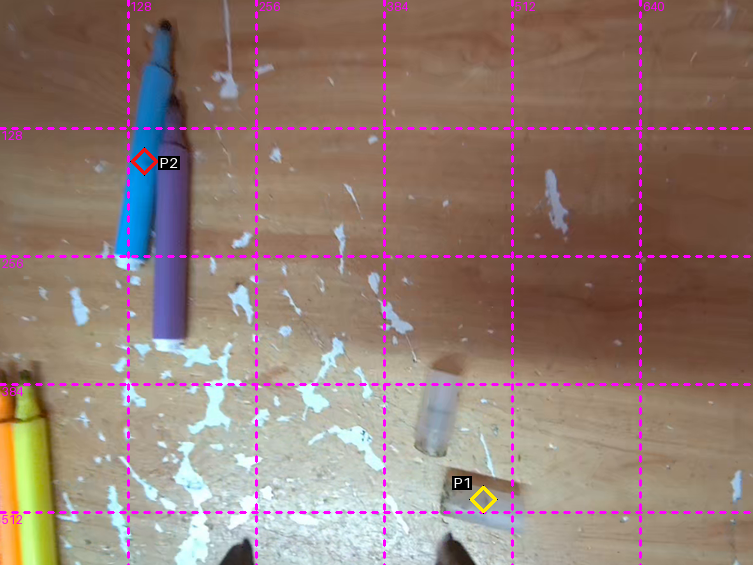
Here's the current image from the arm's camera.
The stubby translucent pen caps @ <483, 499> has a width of 2 centimeters.
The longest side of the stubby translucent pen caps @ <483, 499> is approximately 4 centimeters.
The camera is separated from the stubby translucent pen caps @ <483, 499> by 19 centimeters.
